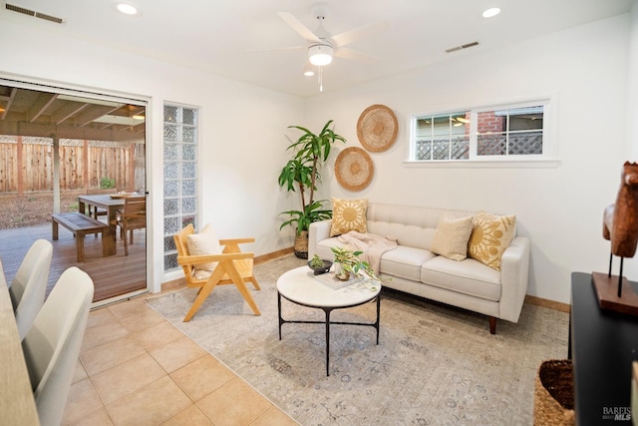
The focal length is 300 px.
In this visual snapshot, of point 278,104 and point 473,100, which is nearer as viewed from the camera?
point 473,100

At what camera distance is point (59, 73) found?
2672 mm

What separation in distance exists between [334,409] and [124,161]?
12.0ft

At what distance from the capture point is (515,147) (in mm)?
3186

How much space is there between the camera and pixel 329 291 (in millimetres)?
2223

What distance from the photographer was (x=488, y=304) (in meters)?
2.54

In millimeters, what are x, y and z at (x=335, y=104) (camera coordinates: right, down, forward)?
(250, -1654, 4633)

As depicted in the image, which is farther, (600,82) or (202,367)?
(600,82)

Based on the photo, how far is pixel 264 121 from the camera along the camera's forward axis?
4477 mm

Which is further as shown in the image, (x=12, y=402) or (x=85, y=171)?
(x=85, y=171)

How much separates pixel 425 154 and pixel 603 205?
70.6 inches

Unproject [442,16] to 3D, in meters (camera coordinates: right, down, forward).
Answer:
(0.99, -1.58, 2.45)

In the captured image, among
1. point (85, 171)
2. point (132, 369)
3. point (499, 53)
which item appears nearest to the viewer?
point (132, 369)

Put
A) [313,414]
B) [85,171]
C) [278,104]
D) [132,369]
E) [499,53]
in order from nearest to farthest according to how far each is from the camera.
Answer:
[313,414] → [132,369] → [499,53] → [85,171] → [278,104]

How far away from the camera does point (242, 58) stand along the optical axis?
332 centimetres

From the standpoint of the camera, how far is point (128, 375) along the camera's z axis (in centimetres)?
204

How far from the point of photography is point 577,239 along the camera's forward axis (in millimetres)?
2812

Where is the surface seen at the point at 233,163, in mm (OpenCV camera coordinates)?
(-1157, -677, 4133)

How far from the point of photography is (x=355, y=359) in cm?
221

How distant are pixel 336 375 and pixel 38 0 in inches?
133

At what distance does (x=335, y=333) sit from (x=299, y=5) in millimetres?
2595

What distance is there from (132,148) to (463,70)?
393 cm

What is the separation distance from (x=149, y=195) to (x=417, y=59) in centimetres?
332
